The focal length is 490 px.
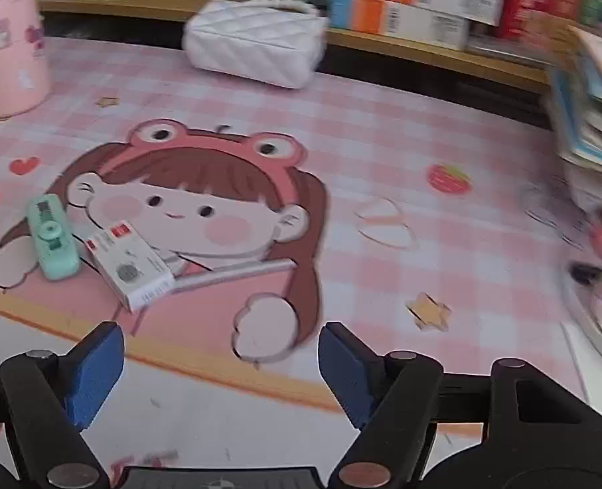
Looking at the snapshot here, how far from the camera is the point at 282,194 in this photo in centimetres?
35.1

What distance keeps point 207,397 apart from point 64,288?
11.0 centimetres

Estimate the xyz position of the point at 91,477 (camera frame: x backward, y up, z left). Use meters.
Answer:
(-0.053, -0.030, 0.025)

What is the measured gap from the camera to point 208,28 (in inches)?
16.84

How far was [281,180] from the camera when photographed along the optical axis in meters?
0.363

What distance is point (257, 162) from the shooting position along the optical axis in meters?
0.374

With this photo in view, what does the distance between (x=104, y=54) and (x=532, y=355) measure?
1.656ft

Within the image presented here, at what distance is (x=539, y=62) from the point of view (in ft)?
1.610

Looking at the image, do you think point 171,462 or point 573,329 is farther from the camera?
point 573,329

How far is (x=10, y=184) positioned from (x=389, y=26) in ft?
1.313

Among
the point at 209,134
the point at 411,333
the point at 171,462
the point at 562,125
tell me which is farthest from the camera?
the point at 209,134

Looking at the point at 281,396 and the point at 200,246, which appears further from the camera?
the point at 200,246

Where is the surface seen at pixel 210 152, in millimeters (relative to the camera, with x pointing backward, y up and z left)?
(-378, 72, 70)

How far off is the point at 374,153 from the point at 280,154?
79mm

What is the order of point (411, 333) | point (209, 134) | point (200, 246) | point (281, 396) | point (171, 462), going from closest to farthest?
point (171, 462) → point (281, 396) → point (411, 333) → point (200, 246) → point (209, 134)

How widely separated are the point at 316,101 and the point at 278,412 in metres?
0.309

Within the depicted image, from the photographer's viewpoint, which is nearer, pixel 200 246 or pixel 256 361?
pixel 256 361

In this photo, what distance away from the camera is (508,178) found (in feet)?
1.317

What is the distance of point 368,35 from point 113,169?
306mm

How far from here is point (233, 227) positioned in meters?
0.323

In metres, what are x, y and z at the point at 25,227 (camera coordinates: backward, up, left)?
(-0.297, 0.010, 0.184)

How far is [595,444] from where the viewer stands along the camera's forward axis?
62 mm

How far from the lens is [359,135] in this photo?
0.420 metres
